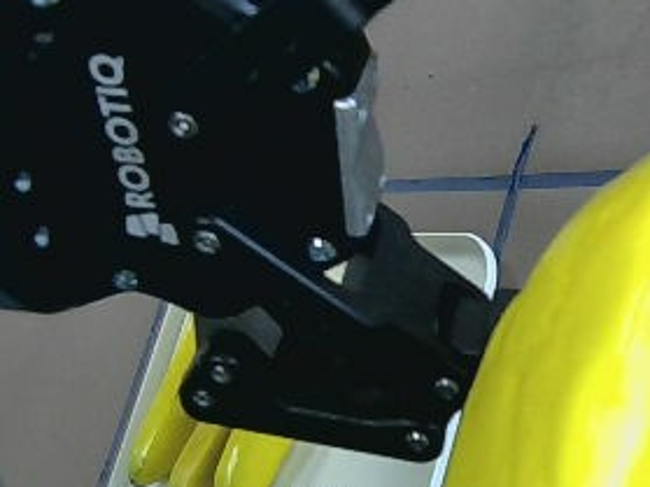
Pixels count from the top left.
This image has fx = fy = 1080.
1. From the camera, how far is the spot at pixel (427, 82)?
The spot at pixel (427, 82) sits about 795 millimetres away.
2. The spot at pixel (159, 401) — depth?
858 millimetres or so.
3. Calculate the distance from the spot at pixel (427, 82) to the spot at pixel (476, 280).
About 193 millimetres apart.
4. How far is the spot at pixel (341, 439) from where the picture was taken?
The depth is 248 millimetres.
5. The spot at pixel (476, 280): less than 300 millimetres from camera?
nope
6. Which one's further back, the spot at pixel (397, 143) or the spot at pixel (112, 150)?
The spot at pixel (397, 143) is deeper.
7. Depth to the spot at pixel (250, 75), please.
185 millimetres.
